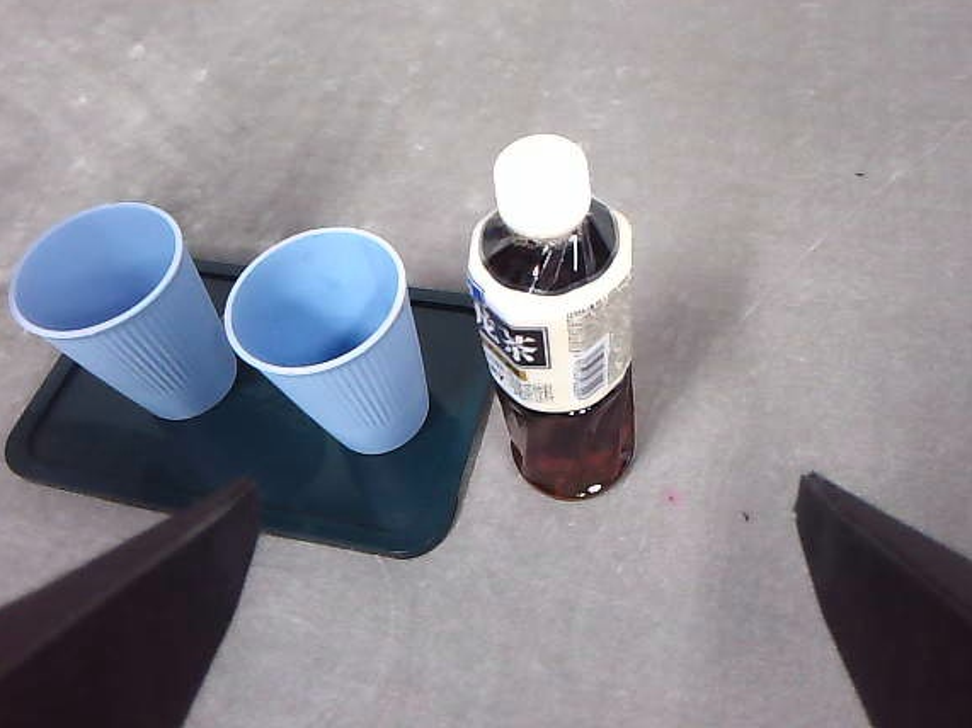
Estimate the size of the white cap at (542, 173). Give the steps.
Actual span ≈ 3.5 cm
Endpoints: (542, 135), (542, 238)
Span in pixels = 238 − 135 = 103 px
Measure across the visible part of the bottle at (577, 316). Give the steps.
Actual span ≈ 5.7 cm
Endpoints: (478, 318), (631, 315)
Span in pixels = √((631 − 478)² + (318 − 315)²) = 153 px
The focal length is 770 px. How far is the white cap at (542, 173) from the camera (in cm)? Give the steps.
Depth = focal length × actual span / span in pixels = 770 × 3.5 / 103 = 26.2 cm
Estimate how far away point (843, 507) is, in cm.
10.7
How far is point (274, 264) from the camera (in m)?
0.370
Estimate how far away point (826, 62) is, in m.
0.568
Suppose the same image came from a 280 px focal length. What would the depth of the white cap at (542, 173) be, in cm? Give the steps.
Depth = focal length × actual span / span in pixels = 280 × 3.5 / 103 = 9.5 cm
